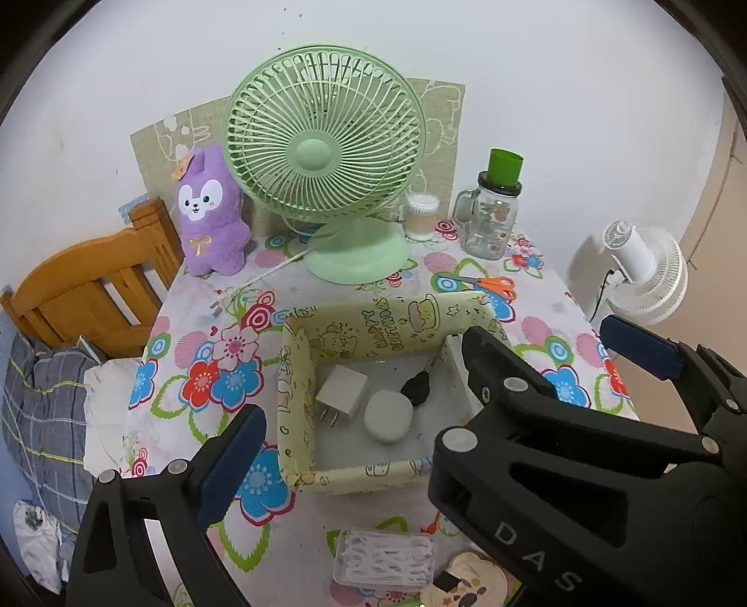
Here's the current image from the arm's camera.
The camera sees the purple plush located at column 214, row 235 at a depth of 38.5 centimetres.
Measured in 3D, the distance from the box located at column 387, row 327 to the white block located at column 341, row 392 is 8.0 centimetres.
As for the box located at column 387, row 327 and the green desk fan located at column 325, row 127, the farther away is the box.
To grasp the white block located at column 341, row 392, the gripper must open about 4.1 centimetres.
